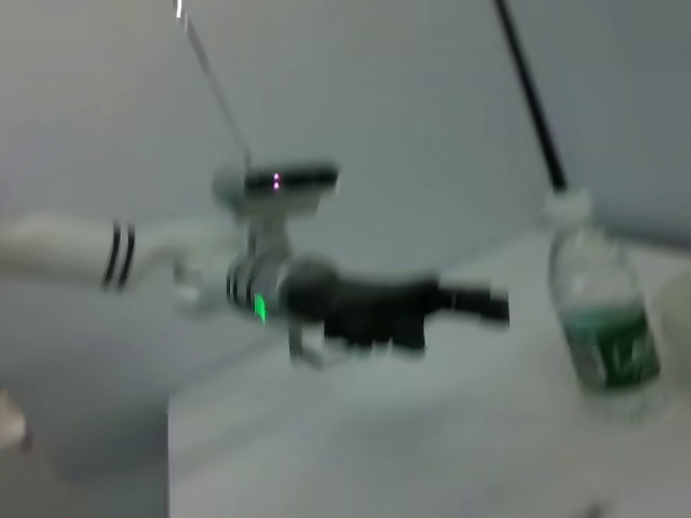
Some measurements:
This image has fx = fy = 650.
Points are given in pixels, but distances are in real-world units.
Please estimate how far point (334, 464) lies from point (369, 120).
48.4 cm.

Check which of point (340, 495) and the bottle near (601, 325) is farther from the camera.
Point (340, 495).

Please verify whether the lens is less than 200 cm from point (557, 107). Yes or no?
Yes.

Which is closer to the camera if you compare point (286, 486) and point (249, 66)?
Point (286, 486).

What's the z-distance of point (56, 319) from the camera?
79.2 cm.

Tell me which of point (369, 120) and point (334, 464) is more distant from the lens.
Point (369, 120).

